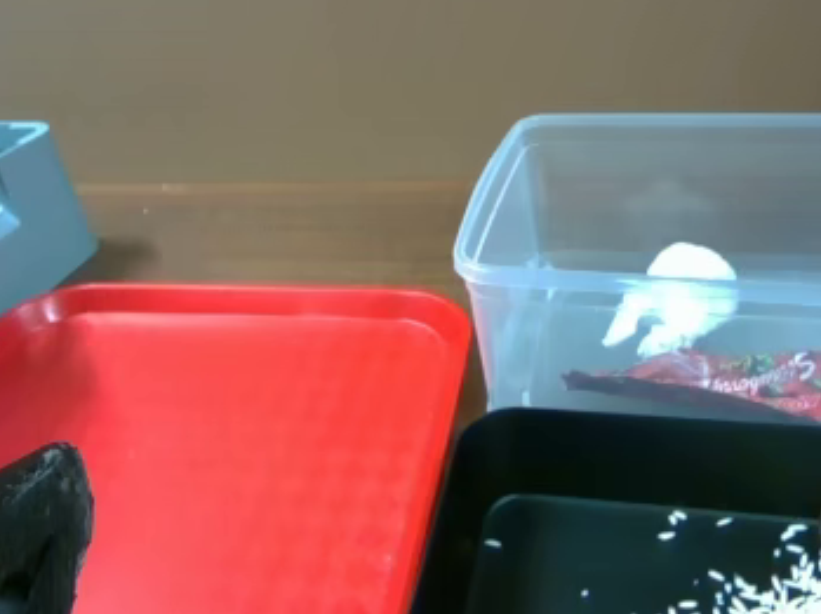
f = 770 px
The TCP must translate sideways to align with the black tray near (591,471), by 6 cm right.
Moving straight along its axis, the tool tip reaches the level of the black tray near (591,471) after 17 cm.
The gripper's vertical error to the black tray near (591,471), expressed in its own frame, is 16 cm down.
